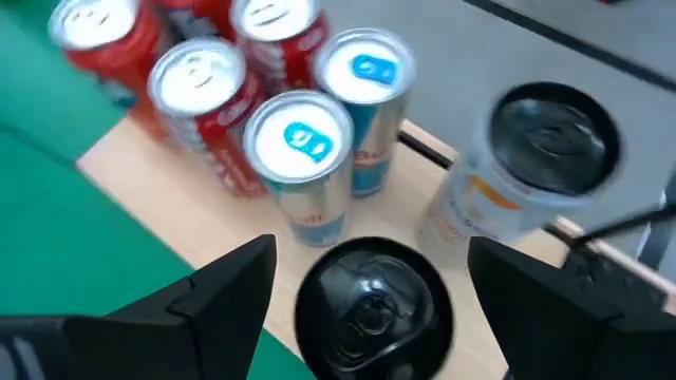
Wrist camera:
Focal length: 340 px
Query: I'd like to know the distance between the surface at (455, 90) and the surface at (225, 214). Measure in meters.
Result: 1.247 meters
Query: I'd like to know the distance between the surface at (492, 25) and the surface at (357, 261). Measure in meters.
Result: 1.655 meters
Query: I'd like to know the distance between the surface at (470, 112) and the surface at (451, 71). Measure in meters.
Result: 0.204 meters
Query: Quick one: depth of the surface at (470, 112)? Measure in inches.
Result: 50.9 inches
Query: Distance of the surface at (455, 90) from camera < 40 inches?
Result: No
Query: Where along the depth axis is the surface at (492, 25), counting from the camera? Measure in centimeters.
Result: 146.1 centimeters
